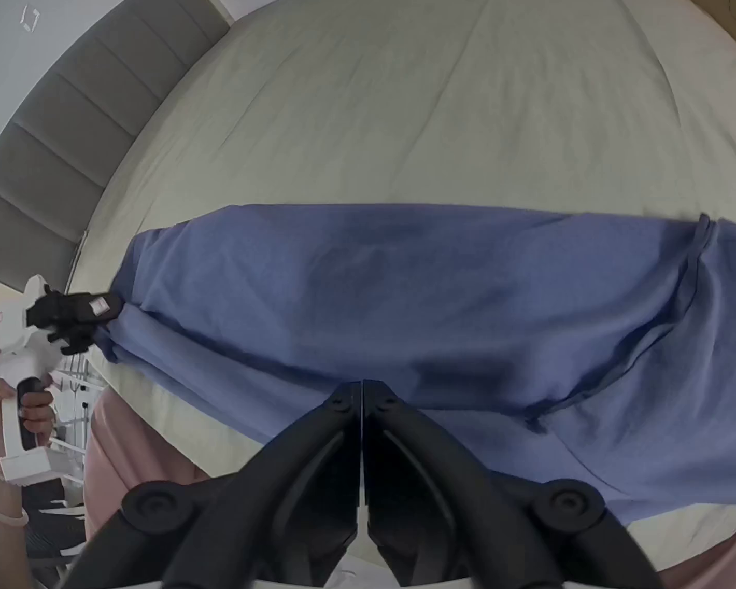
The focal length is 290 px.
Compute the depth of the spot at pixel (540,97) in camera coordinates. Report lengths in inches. 6.9 inches
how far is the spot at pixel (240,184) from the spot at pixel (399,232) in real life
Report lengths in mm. 181 millimetres
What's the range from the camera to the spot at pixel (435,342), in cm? 15.2 centimetres
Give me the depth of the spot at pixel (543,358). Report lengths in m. 0.129 metres
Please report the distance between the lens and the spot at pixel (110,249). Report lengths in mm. 353 millimetres
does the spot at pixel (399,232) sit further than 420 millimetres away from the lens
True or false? false
